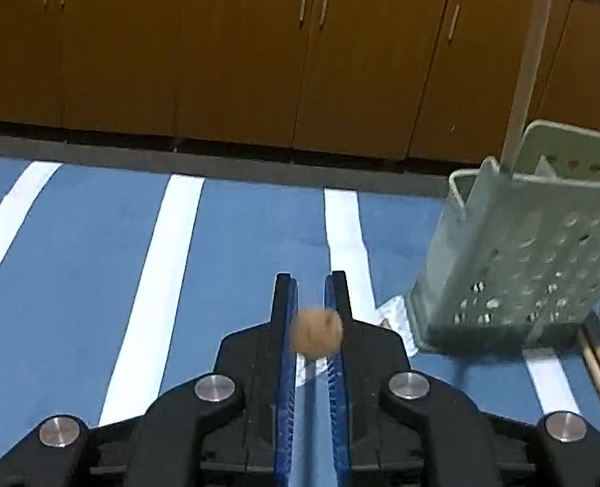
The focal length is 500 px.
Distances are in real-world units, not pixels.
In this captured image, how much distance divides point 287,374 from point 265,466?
0.025 meters

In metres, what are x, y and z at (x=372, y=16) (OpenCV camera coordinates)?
(0.209, -0.643, 1.330)

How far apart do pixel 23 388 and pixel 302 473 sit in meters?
0.164

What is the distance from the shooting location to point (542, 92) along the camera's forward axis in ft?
4.915

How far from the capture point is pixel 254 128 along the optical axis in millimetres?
1564

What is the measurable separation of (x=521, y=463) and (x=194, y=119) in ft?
5.146

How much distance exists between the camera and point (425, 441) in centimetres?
7.1

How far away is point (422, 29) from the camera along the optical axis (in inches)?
53.51

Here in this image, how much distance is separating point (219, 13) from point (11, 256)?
46.53 inches

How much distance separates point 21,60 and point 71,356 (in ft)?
4.773

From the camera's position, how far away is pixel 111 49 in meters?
1.359

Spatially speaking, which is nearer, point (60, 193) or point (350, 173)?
point (60, 193)

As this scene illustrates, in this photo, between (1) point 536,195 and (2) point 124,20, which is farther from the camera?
(2) point 124,20

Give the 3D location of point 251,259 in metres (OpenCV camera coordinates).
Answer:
(-0.035, 0.012, 0.371)

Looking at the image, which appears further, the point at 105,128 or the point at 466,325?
the point at 105,128

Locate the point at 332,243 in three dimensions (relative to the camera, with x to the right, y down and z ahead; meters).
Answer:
(0.026, 0.000, 0.398)

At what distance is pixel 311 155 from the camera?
1676mm

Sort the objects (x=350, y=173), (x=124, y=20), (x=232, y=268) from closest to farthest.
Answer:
1. (x=232, y=268)
2. (x=124, y=20)
3. (x=350, y=173)

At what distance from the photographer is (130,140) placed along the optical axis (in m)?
1.620

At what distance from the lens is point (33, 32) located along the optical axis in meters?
1.298

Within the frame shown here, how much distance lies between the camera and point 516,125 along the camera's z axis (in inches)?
8.06

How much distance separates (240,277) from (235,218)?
6.5cm

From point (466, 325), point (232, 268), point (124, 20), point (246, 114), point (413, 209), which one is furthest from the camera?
point (246, 114)
